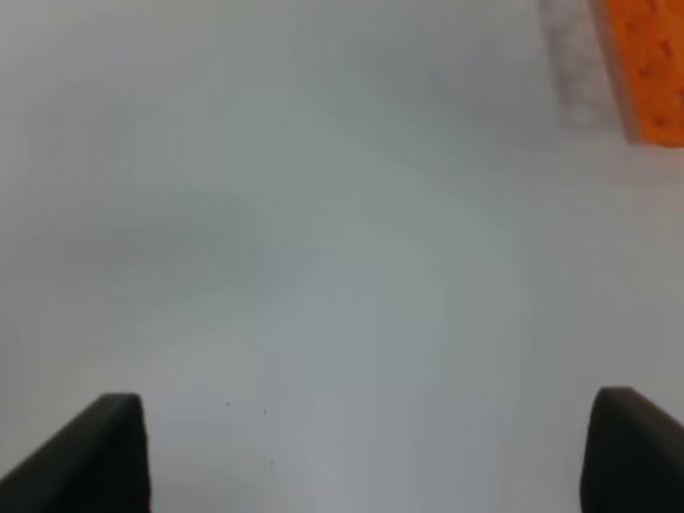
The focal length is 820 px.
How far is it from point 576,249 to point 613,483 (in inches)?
12.20

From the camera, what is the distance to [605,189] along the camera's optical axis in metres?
0.431

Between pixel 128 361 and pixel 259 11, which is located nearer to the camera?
pixel 128 361

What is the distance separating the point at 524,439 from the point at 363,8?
0.886ft

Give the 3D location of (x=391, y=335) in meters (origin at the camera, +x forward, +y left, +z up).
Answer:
(0.378, -0.023, -0.037)

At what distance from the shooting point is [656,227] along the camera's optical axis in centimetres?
42.1

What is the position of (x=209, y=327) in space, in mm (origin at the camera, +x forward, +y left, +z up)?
(374, 60, -32)

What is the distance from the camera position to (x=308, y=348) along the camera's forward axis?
372 millimetres

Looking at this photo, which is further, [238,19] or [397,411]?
[238,19]

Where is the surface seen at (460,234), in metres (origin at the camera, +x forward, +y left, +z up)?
(0.410, -0.060, 0.011)

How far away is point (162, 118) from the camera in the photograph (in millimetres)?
436

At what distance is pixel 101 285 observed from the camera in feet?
1.253

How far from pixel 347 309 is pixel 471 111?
0.471 ft

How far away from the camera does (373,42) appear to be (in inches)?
18.68

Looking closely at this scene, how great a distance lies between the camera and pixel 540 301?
1.290 ft

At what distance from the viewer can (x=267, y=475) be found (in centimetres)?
34.1

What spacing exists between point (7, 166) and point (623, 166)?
0.319m

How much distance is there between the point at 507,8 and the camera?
496 millimetres

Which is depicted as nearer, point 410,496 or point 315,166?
point 410,496

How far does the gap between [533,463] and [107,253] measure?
0.712 ft

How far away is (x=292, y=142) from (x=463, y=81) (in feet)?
0.351
